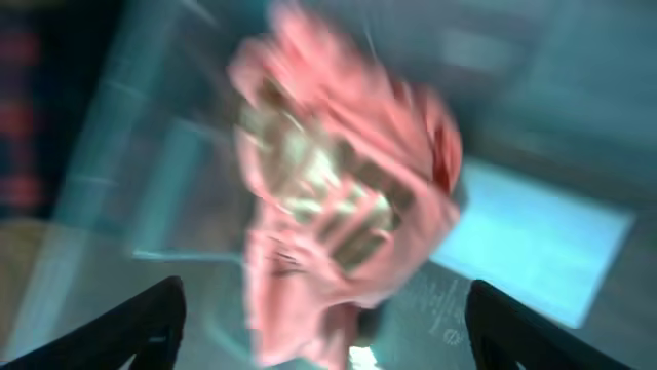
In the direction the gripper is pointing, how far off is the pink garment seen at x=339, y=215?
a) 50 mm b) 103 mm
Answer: b) 103 mm
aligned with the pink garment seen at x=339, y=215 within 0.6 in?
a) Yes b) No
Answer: b) No
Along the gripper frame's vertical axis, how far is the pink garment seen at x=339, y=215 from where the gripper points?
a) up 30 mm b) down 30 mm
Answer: b) down 30 mm
